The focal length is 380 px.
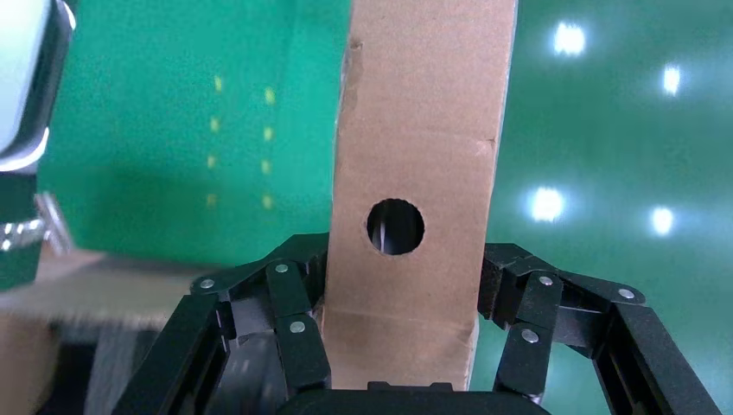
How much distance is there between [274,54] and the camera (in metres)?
0.60

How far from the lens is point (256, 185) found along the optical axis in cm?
59.0

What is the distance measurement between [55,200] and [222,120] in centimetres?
25.2

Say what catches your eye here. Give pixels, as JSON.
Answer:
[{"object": "box", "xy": [419, 121]}]

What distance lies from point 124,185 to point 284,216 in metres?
0.23

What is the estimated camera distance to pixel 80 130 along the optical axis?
0.54 metres

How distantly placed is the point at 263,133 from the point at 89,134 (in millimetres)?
243

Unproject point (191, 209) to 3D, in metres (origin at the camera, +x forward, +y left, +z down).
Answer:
(0.567, 0.268, -0.003)

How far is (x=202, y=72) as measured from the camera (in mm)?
578

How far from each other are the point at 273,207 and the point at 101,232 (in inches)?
9.53

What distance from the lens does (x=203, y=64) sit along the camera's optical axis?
1.905 feet

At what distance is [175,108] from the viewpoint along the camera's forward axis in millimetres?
569

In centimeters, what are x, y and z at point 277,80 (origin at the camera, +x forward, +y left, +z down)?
(60.1, 14.6, -21.0)

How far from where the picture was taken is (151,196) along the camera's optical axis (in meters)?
0.55

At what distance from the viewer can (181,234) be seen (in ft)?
1.83
